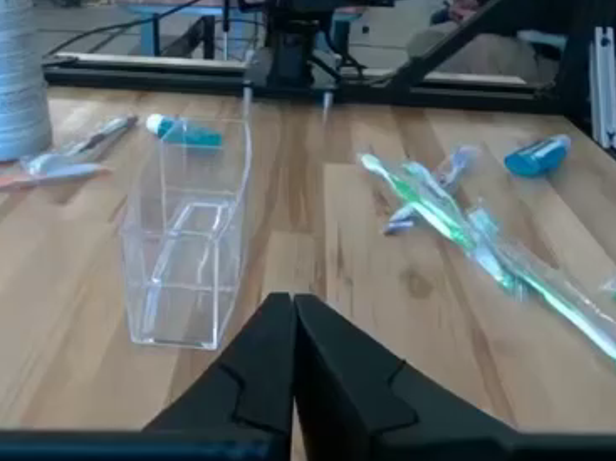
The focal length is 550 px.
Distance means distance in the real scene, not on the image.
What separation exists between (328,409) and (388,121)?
1.976 feet

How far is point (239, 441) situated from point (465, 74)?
0.844 meters

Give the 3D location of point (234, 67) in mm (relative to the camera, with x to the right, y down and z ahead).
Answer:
(-108, -234, 776)

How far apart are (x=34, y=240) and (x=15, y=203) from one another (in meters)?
0.070

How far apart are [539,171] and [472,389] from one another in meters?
0.309

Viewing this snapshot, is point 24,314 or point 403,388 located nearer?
point 403,388

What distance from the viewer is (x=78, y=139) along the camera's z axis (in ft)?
1.859

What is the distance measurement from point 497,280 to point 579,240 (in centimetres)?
9.5

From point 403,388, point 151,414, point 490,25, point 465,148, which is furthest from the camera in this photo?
point 490,25

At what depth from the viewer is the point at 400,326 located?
0.348 metres

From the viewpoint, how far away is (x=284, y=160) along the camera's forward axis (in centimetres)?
54.8

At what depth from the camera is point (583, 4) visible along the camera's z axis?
700 mm

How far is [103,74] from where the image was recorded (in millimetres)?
740

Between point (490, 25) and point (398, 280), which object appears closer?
point (398, 280)

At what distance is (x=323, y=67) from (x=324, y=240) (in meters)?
0.393

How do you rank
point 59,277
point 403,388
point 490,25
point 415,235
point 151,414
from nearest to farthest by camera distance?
1. point 403,388
2. point 151,414
3. point 59,277
4. point 415,235
5. point 490,25

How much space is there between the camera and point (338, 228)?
1.449ft

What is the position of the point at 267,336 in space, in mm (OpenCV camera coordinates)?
(-6, 17, 85)

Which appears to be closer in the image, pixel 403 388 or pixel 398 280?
pixel 403 388

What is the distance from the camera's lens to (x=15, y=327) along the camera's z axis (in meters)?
0.323

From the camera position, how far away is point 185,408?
0.061 metres

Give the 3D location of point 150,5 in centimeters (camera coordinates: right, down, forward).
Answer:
(-49.2, -70.2, 164.5)

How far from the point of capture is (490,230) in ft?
1.452
